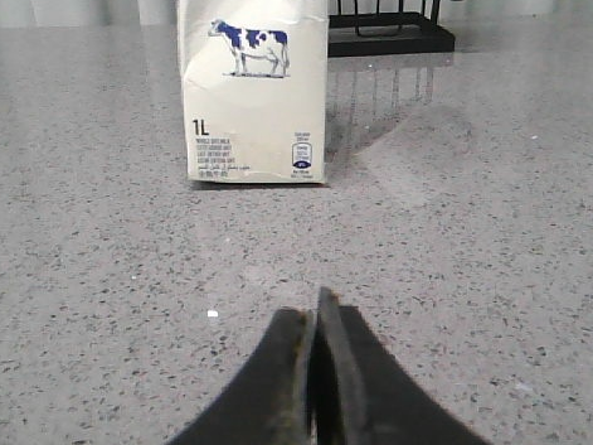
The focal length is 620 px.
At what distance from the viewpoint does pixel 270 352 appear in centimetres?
9.9

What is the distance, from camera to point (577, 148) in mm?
374

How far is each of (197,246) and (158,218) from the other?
0.115ft

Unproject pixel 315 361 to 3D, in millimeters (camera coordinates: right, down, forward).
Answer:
(3, 24, 108)

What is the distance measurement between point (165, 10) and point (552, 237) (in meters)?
0.564

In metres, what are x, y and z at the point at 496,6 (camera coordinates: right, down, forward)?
(0.244, -0.263, 0.744)

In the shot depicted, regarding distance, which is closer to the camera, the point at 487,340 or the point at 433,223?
the point at 487,340

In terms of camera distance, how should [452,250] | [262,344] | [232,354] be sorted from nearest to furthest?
[262,344] → [232,354] → [452,250]

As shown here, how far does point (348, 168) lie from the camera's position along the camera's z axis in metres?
0.354

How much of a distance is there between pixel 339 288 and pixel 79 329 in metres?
0.100

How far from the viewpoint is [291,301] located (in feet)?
0.801

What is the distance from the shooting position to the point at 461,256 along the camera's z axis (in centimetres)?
26.9

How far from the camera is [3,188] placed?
0.339 metres

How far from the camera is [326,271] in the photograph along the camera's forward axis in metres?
0.261

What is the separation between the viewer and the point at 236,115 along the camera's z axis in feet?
1.025

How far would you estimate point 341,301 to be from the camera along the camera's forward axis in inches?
9.54

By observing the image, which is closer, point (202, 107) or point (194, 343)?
point (194, 343)

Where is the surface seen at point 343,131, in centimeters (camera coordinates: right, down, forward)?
(3.1, -6.0, 40.8)

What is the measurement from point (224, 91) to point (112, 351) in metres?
0.142

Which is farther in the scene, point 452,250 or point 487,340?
point 452,250

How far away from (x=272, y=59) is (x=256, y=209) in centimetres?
7.4

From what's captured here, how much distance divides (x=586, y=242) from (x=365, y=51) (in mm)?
358

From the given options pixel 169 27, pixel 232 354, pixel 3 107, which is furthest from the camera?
pixel 169 27
